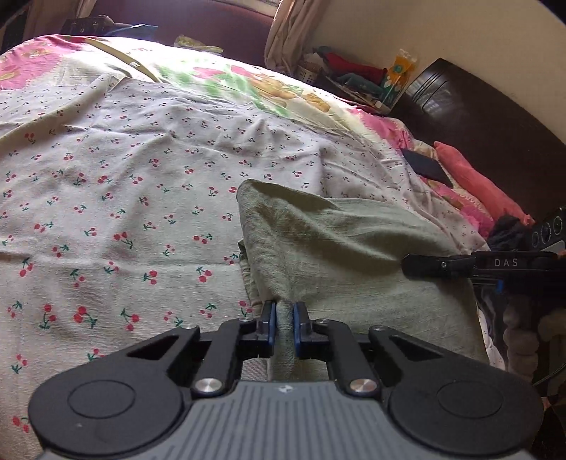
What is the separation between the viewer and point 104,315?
0.471ft

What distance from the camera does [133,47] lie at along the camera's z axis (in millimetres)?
566

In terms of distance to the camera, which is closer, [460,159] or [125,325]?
[125,325]

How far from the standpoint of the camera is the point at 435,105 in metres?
1.142

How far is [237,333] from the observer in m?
0.095

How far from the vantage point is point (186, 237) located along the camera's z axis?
23.0cm

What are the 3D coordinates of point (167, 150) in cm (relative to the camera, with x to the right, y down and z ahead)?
(-14.8, -12.1, 29.5)

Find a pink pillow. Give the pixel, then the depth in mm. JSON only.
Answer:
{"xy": [477, 184], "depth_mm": 688}

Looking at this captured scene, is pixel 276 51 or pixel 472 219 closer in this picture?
pixel 472 219

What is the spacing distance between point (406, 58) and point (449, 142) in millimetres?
777

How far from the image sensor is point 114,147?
25.2 cm

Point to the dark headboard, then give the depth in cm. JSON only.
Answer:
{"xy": [477, 117], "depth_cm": 94.3}

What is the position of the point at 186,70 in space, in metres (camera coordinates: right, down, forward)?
(-0.254, -0.452, 0.537)

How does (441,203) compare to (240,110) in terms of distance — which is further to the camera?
(441,203)

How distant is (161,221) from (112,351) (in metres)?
0.131

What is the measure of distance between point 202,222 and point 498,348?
1.756 ft

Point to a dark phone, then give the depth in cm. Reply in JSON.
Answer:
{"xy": [426, 166], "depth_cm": 85.2}

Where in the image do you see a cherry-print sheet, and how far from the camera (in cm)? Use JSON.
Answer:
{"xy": [124, 184], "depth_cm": 22.5}

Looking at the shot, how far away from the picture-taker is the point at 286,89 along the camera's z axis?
748 mm

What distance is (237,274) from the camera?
22.9 cm

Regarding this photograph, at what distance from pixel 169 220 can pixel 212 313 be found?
0.102m
